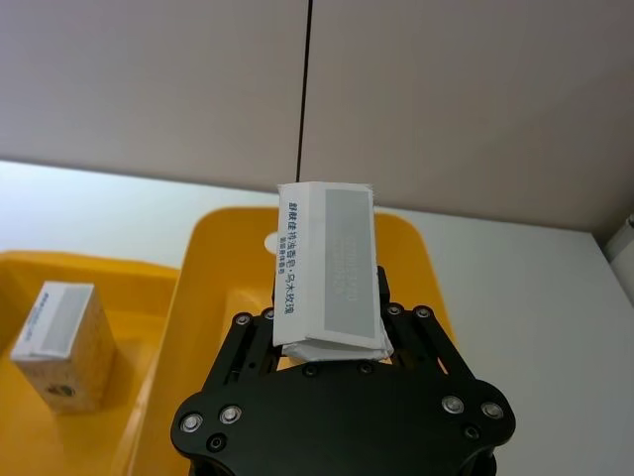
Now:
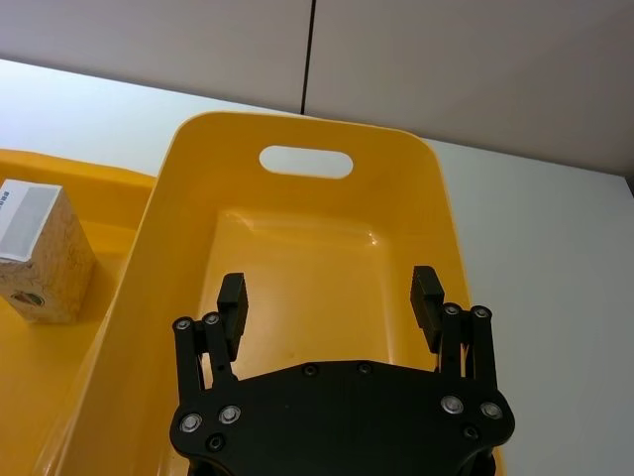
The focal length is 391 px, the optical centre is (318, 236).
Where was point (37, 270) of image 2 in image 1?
[74, 363]
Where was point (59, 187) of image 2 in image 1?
[92, 286]
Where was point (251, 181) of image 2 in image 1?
[257, 264]
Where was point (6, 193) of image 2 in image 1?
[46, 295]
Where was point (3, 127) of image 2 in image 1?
[28, 226]
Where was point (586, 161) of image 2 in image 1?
[557, 220]
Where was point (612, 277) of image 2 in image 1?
[596, 326]
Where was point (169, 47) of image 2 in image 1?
[177, 146]
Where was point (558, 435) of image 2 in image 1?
out of view
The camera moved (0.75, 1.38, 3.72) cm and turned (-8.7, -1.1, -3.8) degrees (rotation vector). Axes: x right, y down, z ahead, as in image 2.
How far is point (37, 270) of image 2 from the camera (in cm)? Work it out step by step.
Same point in image 1: (74, 363)
Lens distortion: small
Without the rotation = (74, 363) rotated by (8.7, 1.1, 3.8) degrees = (87, 284)
Shift in x = 87 - 37 = 50 px
Pixels from centre = 87 - 318 = -231 px
Depth = (focal length * move right - pixels from centre * move ahead) / shift = (391 * 0.75 - (-231) * 3.72) / 50 = (293.25 - (-859.32)) / 50 = 1152.57 / 50 = 23.1 cm
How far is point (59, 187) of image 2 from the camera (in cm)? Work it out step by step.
Same point in image 1: (92, 286)
Lens distortion: small
Without the rotation = (92, 286) rotated by (8.7, 1.1, 3.8) degrees = (102, 212)
Shift in x = 102 - 59 = 43 px
Pixels from centre = 102 - 318 = -216 px
Depth = (focal length * move right - pixels from centre * move ahead) / shift = (391 * 0.75 - (-216) * 3.72) / 43 = (293.25 - (-803.52)) / 43 = 1096.77 / 43 = 25.5 cm
